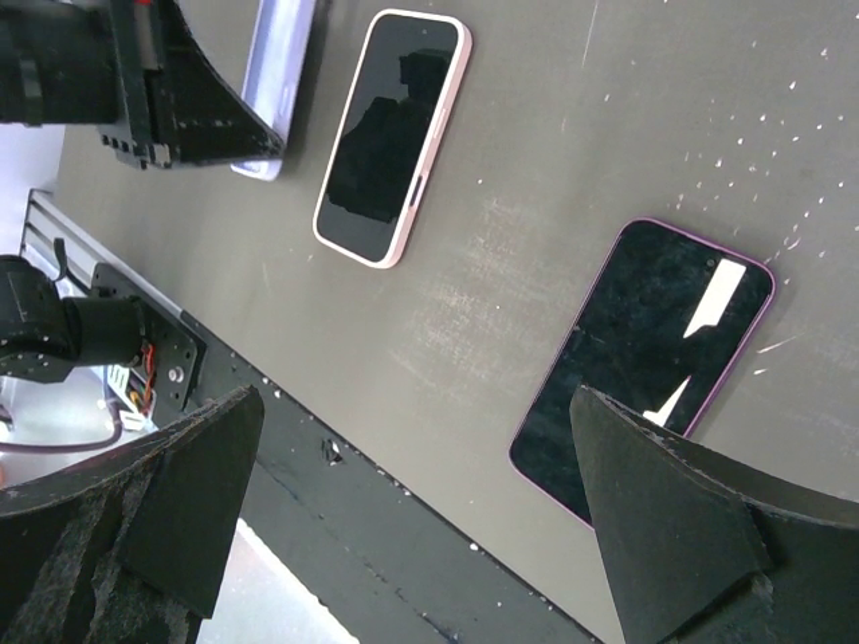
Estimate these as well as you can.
The fingertips would come level with the phone at (416, 52) after a forward move of 0.244 meters.
